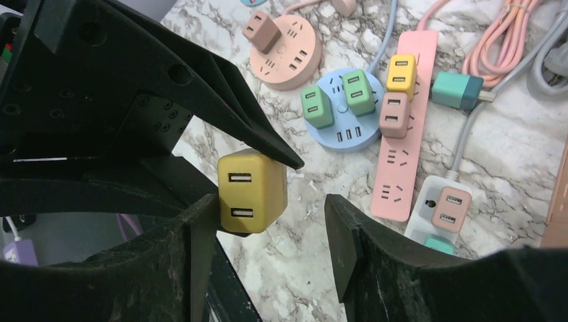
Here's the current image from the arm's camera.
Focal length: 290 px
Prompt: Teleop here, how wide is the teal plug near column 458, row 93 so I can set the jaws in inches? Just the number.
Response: 1.5

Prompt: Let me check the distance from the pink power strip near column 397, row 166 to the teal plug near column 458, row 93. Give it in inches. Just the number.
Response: 3.9

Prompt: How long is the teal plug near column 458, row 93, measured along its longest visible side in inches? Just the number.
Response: 2.5

